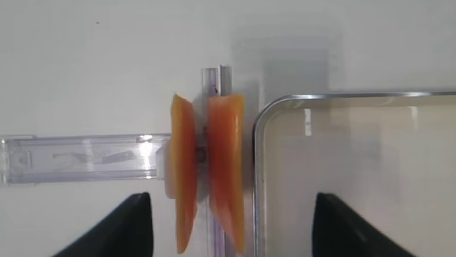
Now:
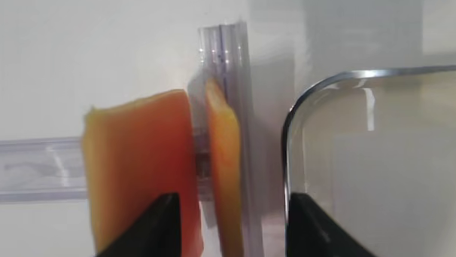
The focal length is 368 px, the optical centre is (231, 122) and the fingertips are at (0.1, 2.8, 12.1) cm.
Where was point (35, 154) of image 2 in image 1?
[77, 146]
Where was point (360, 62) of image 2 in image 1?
[298, 93]
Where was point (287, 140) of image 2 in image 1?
[255, 136]
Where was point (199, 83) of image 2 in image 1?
[199, 103]
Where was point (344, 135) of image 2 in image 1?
[290, 138]
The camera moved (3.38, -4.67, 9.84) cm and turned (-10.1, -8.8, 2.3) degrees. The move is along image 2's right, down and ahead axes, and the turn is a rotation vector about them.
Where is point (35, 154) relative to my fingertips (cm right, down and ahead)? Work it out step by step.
In image 1: (77, 146)
Lens distortion: small
Corrected for the turn = (77, 146) rotated by (10.1, 8.8, -2.3) degrees = (139, 86)
Disparity in x = 139 - 35 = 104 px
Pixels from centre = 139 - 231 = -92 px
Depth = (focal length * move right - pixels from centre * move ahead) / disparity = (368 * 3.38 - (-92) * 9.84) / 104 = (1243.84 - (-905.28)) / 104 = 2149.12 / 104 = 20.7 cm
Right of the camera ≈ -10.9 cm
Down from the camera ≈ 1.8 cm
From the fingertips = (right, down, depth) - fingertips = (-10.9, 1.8, 20.7) - (0.1, 2.8, 12.1) = (-11.0, -1.0, 8.6) cm
Would closing now pinch that exact spot? no
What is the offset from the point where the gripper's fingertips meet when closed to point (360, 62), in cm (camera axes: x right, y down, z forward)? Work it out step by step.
In image 1: (298, 93)
Lens distortion: small
Corrected for the turn = (298, 93) rotated by (10.1, 8.8, -2.3) degrees = (359, 19)
Disparity in y = 19 - 62 = -43 px
Pixels from centre = 19 - 122 = -103 px
Depth = (focal length * move down - pixels from centre * move ahead) / disparity = (368 * (-4.67) - (-103) * 9.84) / (-43) = (-1718.56 - (-1013.52)) / (-43) = -705.04 / (-43) = 16.4 cm
Right of the camera = (x - centre x) * depth / focal length = (360 - 231) * 16.4 / 368 = 5.7 cm
Down from the camera = (y - centre y) * depth / focal length = (62 - 122) * 16.4 / 368 = -2.7 cm
From the fingertips = (right, down, depth) - fingertips = (5.7, -2.7, 16.4) - (0.1, 2.8, 12.1) = (5.6, -5.5, 4.3) cm
Would closing now pinch that exact spot? no
